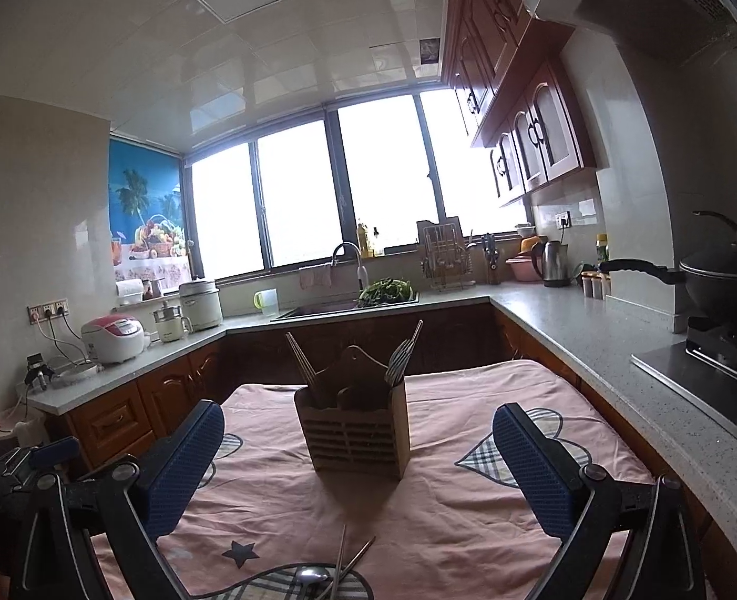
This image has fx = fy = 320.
Which lies at a shorter distance from the camera: the spot at pixel x=323, y=505 or the spot at pixel x=279, y=306?

The spot at pixel x=323, y=505.

From where the camera stands, is the spot at pixel x=278, y=278 or the spot at pixel x=285, y=563 closer?

The spot at pixel x=285, y=563.

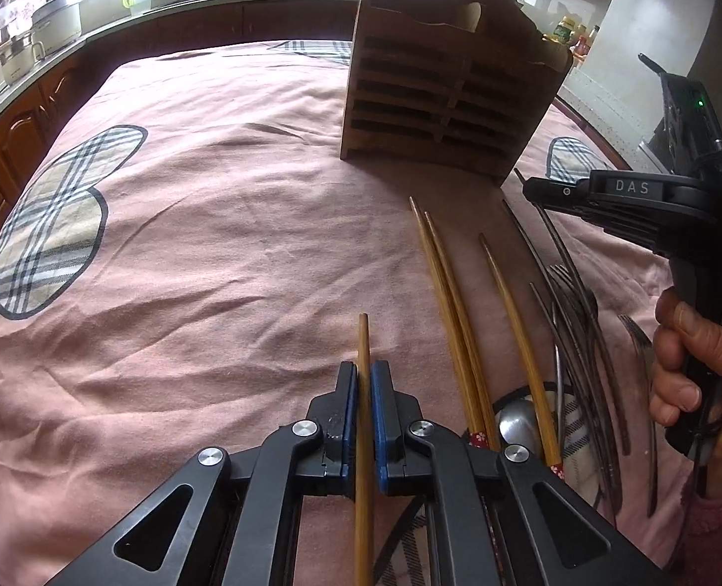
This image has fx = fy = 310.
From where the camera stands, is the spot at pixel x=391, y=43 or the spot at pixel x=360, y=467 closer?

The spot at pixel x=360, y=467.

